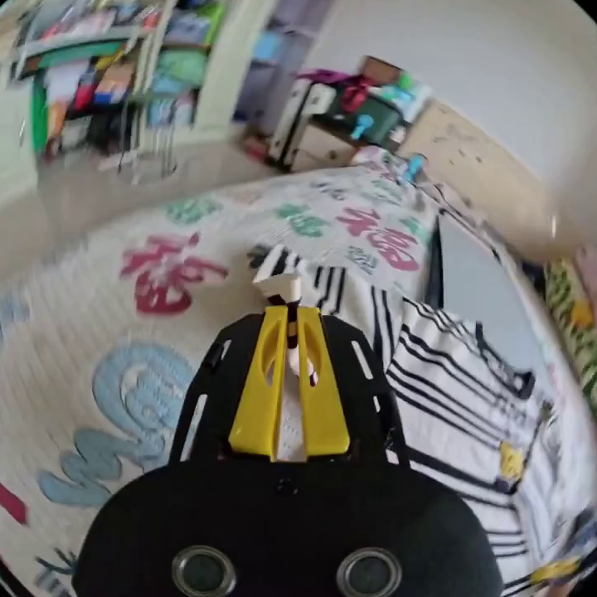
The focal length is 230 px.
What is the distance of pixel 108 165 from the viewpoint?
1.252 metres

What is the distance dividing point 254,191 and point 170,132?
1820mm

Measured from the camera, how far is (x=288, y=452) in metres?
0.201

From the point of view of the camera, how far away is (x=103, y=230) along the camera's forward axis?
0.290 m

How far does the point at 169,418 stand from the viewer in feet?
0.606

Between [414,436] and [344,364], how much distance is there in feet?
0.771

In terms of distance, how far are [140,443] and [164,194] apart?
4.823 ft

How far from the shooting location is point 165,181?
4.267 feet

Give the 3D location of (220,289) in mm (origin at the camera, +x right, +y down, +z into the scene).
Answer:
(-103, -12, 298)

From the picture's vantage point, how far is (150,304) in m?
0.246

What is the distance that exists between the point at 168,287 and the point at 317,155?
1.629 meters

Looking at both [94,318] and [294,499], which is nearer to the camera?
[294,499]

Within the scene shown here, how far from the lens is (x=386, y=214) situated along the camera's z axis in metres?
0.713

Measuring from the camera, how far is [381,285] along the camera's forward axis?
424mm

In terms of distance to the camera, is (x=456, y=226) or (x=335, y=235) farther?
(x=456, y=226)

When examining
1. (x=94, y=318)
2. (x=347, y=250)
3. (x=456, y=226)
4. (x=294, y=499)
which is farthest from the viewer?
(x=456, y=226)

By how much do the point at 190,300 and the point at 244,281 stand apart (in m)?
0.081

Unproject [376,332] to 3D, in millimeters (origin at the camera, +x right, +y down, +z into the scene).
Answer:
(112, 48, 323)

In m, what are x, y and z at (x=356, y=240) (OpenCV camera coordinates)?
(0.133, -0.133, 0.511)

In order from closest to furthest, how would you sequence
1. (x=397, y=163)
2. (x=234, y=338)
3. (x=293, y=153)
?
1. (x=234, y=338)
2. (x=397, y=163)
3. (x=293, y=153)

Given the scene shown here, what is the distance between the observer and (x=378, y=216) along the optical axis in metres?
0.667

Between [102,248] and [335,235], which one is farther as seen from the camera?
[335,235]

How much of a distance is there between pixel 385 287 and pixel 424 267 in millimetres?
216
